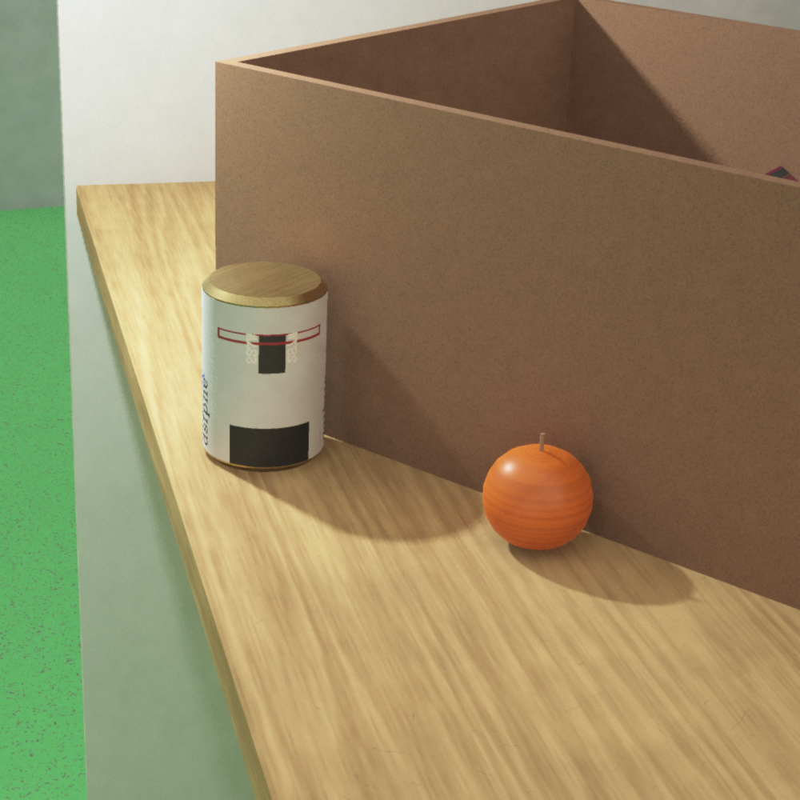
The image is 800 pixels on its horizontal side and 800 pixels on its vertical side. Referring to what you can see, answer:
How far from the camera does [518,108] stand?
1285 mm

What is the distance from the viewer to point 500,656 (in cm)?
82.0

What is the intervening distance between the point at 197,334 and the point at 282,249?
199 mm

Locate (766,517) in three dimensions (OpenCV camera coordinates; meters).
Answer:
(0.190, 0.061, 0.872)

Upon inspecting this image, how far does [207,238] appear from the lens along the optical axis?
1.42 m

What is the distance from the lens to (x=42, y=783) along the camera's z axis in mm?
1944

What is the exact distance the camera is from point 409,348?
0.99 meters

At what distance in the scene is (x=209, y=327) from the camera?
981 mm

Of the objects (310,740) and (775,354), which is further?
(775,354)

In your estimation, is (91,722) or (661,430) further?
(91,722)

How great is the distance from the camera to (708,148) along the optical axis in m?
1.27

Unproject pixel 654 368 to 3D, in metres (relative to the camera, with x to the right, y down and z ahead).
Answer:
(0.135, -0.017, 0.889)

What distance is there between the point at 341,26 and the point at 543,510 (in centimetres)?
79.6

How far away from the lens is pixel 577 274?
0.90 m

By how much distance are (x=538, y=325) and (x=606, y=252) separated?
64 millimetres

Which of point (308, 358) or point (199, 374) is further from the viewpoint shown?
point (199, 374)

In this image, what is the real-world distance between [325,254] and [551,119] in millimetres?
378

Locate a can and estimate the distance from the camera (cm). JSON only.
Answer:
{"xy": [263, 365], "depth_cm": 97.2}
